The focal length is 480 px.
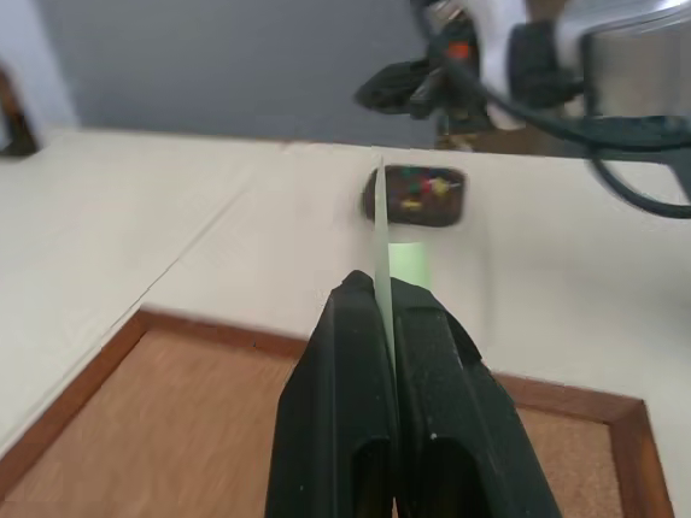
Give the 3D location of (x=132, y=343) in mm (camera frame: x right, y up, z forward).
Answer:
(-139, -56, 305)

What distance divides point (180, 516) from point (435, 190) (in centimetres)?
30.3

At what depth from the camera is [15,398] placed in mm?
281

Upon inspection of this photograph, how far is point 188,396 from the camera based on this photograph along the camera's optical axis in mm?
273

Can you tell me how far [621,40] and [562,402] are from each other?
18.3 centimetres

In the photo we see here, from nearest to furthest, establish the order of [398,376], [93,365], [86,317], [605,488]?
[398,376], [605,488], [93,365], [86,317]

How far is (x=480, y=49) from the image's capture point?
25.4 cm

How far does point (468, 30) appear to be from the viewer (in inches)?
9.95

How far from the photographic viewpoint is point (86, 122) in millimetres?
740

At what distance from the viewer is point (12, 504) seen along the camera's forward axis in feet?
0.74

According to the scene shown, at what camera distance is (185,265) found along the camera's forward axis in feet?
1.26

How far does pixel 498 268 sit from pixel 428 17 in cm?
18.6

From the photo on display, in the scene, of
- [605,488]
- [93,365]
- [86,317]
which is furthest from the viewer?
[86,317]

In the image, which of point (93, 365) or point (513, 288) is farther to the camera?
point (513, 288)

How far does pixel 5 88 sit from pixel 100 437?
0.48m

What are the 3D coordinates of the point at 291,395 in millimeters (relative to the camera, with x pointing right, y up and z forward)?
(-8, -19, 67)

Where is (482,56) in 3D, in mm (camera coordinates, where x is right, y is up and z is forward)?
(74, 109, 254)

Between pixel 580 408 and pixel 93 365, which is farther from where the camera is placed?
pixel 93 365

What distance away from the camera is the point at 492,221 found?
409 millimetres

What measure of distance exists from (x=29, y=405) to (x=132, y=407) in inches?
2.62

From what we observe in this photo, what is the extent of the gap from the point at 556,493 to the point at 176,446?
0.613 ft

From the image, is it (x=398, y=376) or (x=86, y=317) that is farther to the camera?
(x=86, y=317)

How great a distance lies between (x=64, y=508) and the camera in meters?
0.22
